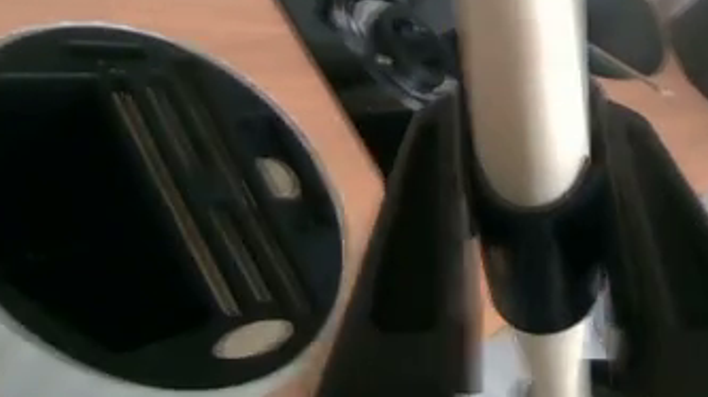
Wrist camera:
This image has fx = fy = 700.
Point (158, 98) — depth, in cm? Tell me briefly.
Around 25 cm.
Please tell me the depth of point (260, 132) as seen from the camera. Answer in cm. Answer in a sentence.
The depth is 27 cm.
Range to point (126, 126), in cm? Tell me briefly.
24 cm.
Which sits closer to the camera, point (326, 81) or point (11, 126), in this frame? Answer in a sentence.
Point (11, 126) is closer.
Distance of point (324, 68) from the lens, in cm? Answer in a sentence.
It's roughly 72 cm from the lens.
